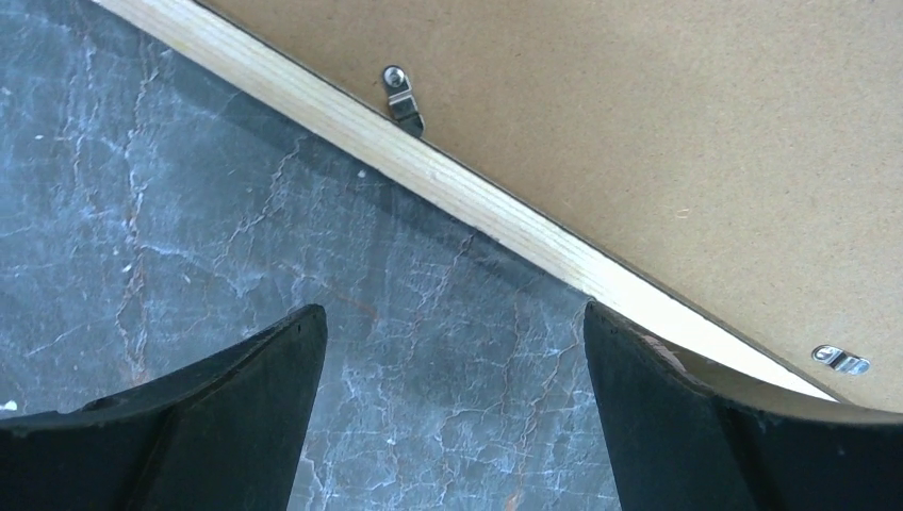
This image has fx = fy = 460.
[INFO] the small metal clip at (403, 105) depth along approach from the fingertips (mm): 48
[INFO] the small metal clip at (403, 105) sideways correction (mm; count right as positive): -15
